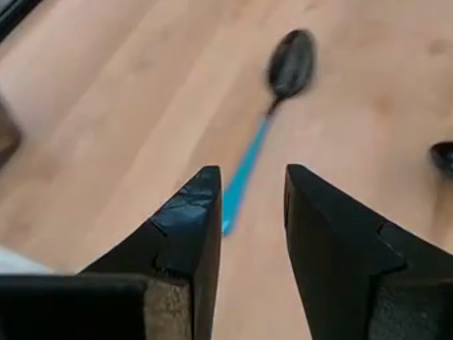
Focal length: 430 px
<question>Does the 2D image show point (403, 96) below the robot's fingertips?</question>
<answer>no</answer>
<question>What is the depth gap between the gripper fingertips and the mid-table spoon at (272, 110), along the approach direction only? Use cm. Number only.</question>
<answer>26.8</answer>
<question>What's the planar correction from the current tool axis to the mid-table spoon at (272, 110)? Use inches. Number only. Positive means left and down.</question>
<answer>(-1.9, 2.9)</answer>
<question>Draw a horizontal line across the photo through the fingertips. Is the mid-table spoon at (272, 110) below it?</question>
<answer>no</answer>
